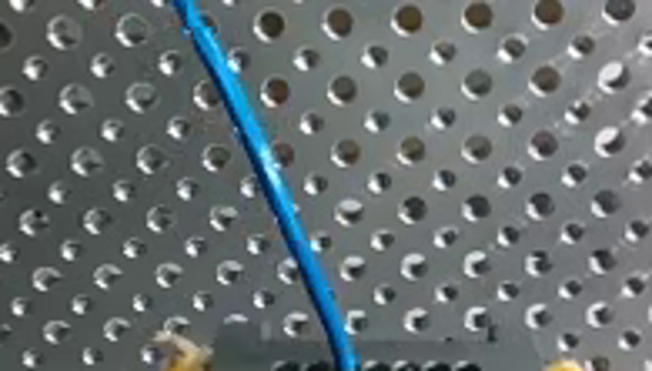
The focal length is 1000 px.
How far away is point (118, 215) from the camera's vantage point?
0.321 meters

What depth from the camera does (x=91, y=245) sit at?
32.6 centimetres

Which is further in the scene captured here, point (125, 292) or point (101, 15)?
point (125, 292)

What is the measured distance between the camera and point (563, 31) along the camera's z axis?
0.956 ft

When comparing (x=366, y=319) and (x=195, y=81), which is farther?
(x=366, y=319)

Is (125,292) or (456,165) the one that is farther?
(125,292)

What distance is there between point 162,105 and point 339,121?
0.176 feet

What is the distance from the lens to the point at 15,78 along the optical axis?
306 millimetres

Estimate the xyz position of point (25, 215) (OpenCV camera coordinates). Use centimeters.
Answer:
(-9.5, 1.0, 32.4)

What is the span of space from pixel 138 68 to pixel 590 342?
169 millimetres

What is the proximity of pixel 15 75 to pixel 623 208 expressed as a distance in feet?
0.621

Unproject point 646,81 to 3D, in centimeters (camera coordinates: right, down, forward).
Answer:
(9.4, -3.0, 29.5)

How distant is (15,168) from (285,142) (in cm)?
8.5

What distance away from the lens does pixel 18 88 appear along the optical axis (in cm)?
30.8

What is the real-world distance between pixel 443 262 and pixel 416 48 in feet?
0.232

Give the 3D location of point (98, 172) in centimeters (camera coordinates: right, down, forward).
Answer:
(-7.1, -0.4, 31.6)

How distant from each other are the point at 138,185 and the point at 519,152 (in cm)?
11.8

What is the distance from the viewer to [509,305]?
0.326 meters

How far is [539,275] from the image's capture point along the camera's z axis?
32.1 cm

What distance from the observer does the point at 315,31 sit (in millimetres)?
296

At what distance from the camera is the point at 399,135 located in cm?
30.6
